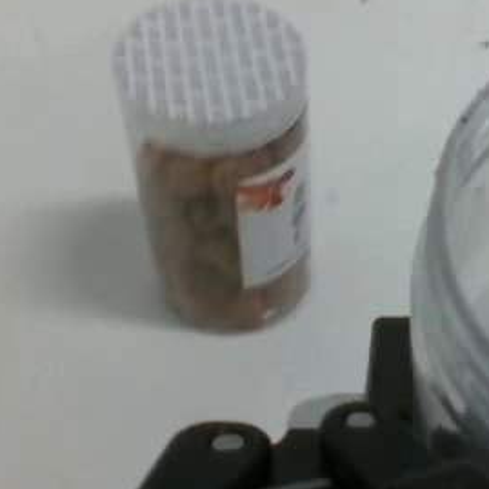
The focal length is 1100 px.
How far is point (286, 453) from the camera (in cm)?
14.8
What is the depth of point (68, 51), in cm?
53.8
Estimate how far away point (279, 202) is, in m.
0.39
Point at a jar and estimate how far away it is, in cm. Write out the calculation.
Location: (209, 68)
Endpoints: (134, 168), (307, 159)
Apparent span = √((307 − 134)² + (168 − 159)²) = 173 px
True span ≈ 6.1 cm
Depth = focal length × true span / apparent span = 1100 × 6.1 / 173 = 38.8 cm
